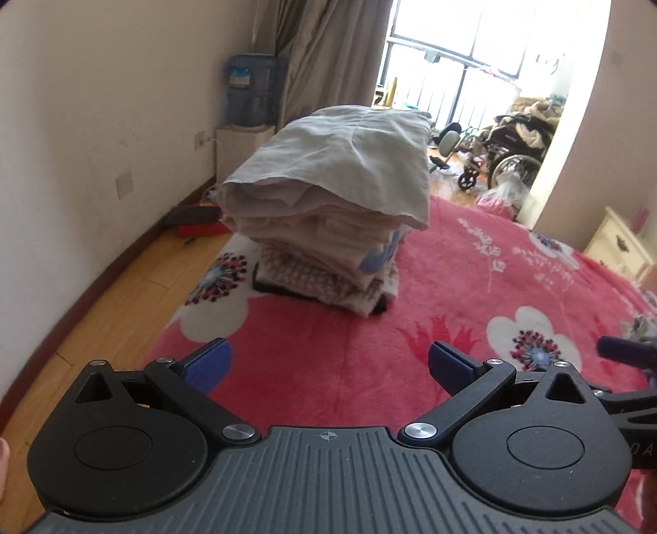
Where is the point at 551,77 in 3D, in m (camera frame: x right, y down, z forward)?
(1.916, -1.685, 1.739)

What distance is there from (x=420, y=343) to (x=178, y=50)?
1385 millimetres

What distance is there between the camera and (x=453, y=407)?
0.070 meters

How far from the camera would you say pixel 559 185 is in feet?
4.688

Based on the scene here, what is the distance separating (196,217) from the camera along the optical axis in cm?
124.7

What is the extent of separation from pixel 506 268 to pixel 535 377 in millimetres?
642

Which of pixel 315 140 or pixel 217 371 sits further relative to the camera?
pixel 315 140

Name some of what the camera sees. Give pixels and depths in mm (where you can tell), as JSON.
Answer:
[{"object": "grey-white garment", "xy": [340, 164], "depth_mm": 291}, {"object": "red flowered blanket", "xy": [472, 287], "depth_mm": 567}, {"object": "water jug", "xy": [250, 90]}, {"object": "white nightstand", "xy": [619, 246]}]

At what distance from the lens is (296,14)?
1149mm

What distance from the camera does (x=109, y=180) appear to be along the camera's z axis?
35.19 inches

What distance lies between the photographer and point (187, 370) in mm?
100

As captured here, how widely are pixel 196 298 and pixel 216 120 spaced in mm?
1332

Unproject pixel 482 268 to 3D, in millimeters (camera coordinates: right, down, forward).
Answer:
(333, -7, 618)

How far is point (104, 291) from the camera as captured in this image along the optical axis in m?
0.991

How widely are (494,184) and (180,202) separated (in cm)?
203.6

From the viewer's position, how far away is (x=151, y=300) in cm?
100.8

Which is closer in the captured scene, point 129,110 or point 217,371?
point 217,371

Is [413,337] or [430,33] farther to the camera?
[430,33]
